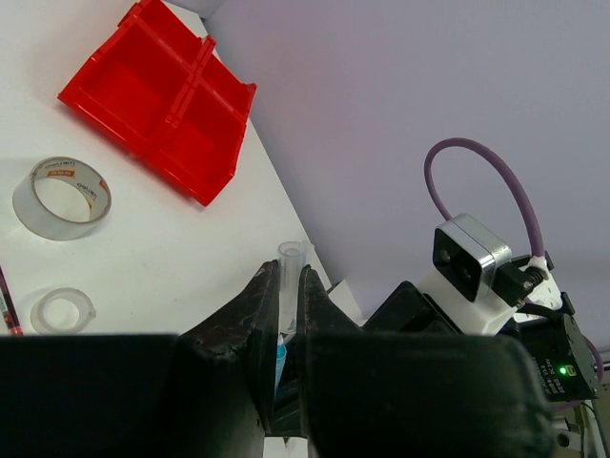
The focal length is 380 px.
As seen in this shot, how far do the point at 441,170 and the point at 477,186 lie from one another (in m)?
0.072

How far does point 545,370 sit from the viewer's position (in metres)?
0.252

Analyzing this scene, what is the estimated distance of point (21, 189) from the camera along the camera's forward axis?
1.257 ft

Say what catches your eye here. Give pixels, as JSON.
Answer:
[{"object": "clear cap", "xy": [291, 262]}]

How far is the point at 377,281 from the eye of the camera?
84.7cm

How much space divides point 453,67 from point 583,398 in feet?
2.005

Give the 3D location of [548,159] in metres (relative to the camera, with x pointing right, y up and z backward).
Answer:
(0.427, 0.127, -0.649)

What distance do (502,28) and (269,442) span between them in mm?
763

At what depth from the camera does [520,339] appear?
0.262 metres

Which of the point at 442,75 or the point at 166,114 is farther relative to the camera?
the point at 442,75

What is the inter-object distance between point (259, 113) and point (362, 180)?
0.296 metres

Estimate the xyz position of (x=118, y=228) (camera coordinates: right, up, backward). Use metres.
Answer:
(-0.241, 0.005, -0.482)

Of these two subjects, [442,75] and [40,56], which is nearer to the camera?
[40,56]

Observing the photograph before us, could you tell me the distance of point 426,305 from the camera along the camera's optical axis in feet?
0.774

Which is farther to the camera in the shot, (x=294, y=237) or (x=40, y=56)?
(x=294, y=237)

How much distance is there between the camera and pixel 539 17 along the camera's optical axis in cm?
61.0

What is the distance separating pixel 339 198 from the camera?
0.842 meters

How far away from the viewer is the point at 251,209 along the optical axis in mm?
725
